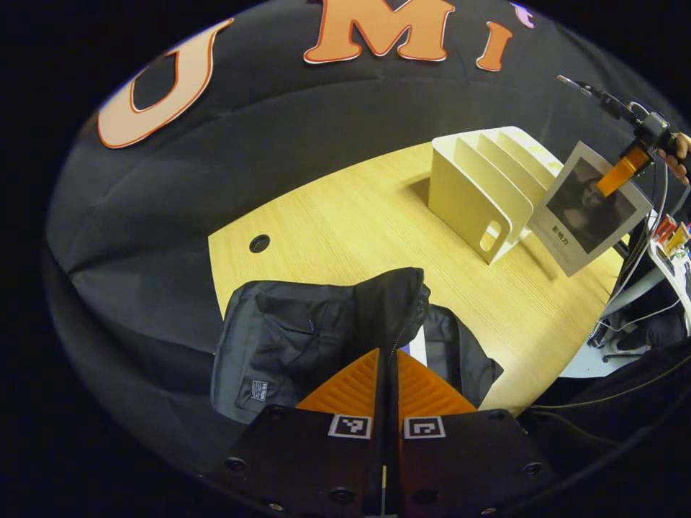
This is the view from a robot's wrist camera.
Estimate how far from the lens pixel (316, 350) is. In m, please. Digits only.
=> 0.326
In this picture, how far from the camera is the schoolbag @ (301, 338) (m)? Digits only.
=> 0.339
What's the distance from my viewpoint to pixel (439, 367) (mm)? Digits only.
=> 279
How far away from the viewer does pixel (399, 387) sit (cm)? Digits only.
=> 9.2
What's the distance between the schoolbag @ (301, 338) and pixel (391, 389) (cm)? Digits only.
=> 27.2
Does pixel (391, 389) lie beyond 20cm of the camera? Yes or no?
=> No
